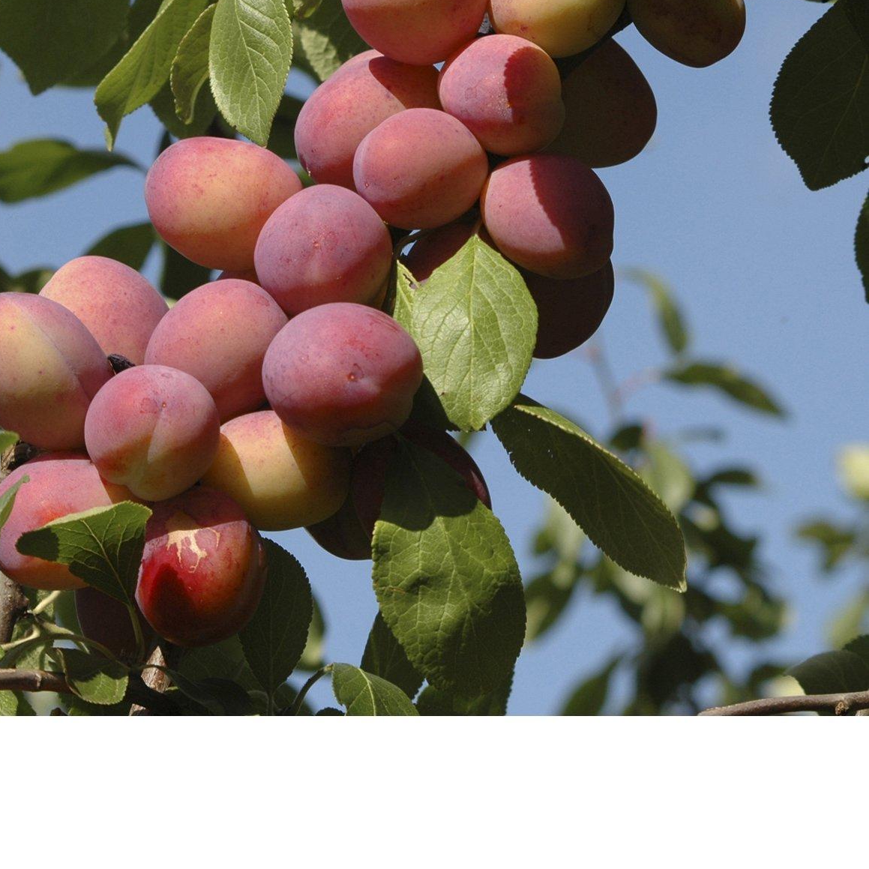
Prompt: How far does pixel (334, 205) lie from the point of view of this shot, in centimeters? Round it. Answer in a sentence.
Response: From where the picture was taken, pixel (334, 205) is about 50 centimeters away.

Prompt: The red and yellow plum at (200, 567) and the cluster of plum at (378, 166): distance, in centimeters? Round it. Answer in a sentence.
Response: The 3D distance between the red and yellow plum at (200, 567) and the cluster of plum at (378, 166) comes to 11 centimeters.

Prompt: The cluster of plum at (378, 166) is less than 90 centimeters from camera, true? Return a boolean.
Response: True

